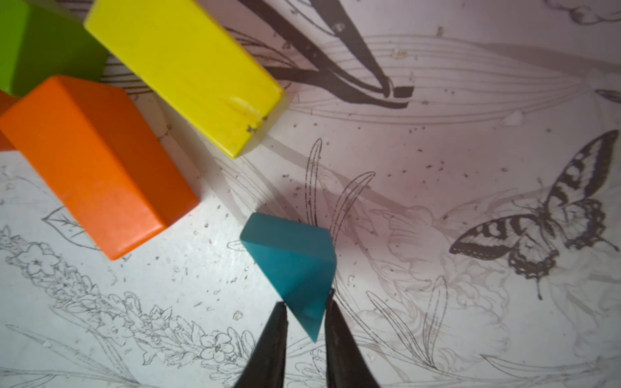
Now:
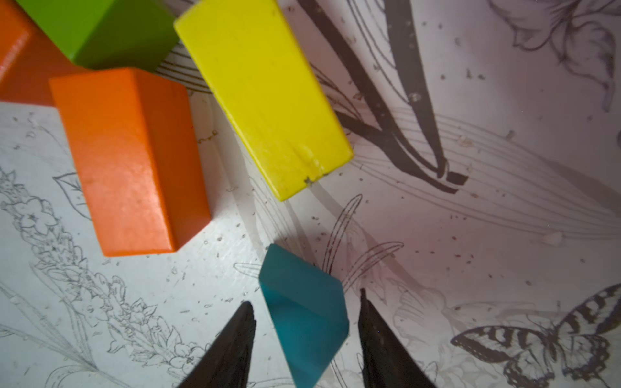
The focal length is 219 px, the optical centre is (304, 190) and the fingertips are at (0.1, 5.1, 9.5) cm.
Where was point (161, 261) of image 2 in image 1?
[162, 264]
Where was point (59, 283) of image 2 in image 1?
[80, 315]
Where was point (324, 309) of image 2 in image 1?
[312, 253]
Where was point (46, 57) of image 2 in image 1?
out of view
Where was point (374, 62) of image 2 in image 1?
[290, 7]
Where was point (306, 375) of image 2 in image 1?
[312, 319]
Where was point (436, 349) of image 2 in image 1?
[438, 263]
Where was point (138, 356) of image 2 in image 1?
[171, 359]
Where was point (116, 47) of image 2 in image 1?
[48, 69]
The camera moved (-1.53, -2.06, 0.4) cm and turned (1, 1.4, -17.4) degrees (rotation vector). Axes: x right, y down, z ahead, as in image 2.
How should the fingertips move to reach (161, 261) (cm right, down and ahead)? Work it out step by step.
Same point in image 1: (162, 264)
Lens distortion: small
Corrected for the turn = (162, 264) rotated by (-1, -1.4, 17.4) degrees = (137, 222)
Shift in y = 222 - 261 = -39 px
Pixels from centre = 222 - 190 = 32 px
Depth = (focal length * move down - pixels from centre * move ahead) / shift = (219 * (-2.06) - 32 * 0.4) / (-39) = (-451.14 - 12.8) / (-39) = -463.94 / (-39) = 11.9 cm
Right of the camera ≈ -7.8 cm
Down from the camera ≈ 3.6 cm
Offset = (right, down, depth) - fingertips = (-7.8, 3.6, 11.9) - (0.1, 5.1, 9.5) = (-7.9, -1.5, 2.4) cm
Between the fingers? no
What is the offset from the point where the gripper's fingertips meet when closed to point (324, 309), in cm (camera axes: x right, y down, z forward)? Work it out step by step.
Same point in image 1: (312, 253)
Lens distortion: small
Corrected for the turn = (312, 253) rotated by (-1, -1.4, 17.4) degrees = (287, 256)
Shift in y = 256 - 309 = -53 px
Pixels from centre = 256 - 190 = 66 px
Depth = (focal length * move down - pixels from centre * move ahead) / shift = (219 * (-2.06) - 66 * 0.4) / (-53) = (-451.14 - 26.4) / (-53) = -477.54 / (-53) = 9.0 cm
Right of the camera ≈ 0.8 cm
Down from the camera ≈ 4.6 cm
Offset = (right, down, depth) - fingertips = (0.8, 4.6, 9.0) - (0.1, 5.1, 9.5) = (0.7, -0.5, -0.5) cm
Between the fingers? yes
